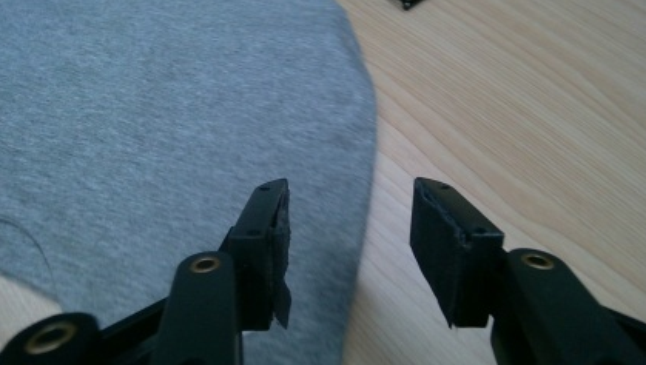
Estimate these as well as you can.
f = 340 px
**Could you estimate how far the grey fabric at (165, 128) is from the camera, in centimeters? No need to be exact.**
16cm.

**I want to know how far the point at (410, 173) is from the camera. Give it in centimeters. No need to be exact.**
16cm.

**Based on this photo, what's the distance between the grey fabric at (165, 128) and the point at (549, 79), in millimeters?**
214mm.

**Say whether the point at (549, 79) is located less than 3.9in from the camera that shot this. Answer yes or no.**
No.

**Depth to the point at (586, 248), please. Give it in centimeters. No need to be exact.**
15cm.

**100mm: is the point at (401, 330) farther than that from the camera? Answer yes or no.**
Yes.

